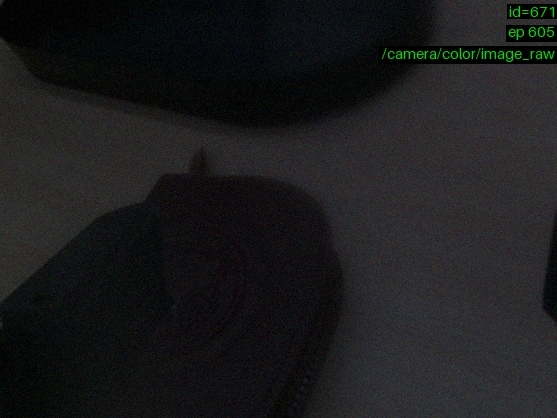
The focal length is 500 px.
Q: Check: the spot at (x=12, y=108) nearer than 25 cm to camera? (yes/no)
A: No.
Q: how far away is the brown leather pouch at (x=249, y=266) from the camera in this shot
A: 16.2 cm.
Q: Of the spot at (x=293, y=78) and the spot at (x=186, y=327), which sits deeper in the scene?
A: The spot at (x=293, y=78).
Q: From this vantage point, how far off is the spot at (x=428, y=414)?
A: 14.6 cm.
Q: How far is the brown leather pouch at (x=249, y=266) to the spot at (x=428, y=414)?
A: 7.0 cm.
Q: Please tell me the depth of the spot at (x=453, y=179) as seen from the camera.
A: 19.3 cm.
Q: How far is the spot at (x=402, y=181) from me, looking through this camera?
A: 19.9 cm.
